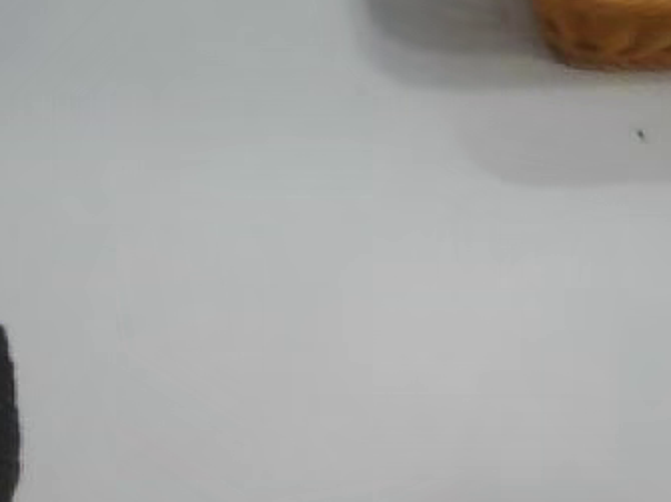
depth to the spot at pixel 7,177: 397 mm
depth to the spot at pixel 175,327: 365 mm
depth to the spot at pixel 365,221: 390 mm
depth to the spot at pixel 303,105: 418 mm
depth to the spot at pixel 145,361: 359 mm
depth to the spot at pixel 91,125: 410 mm
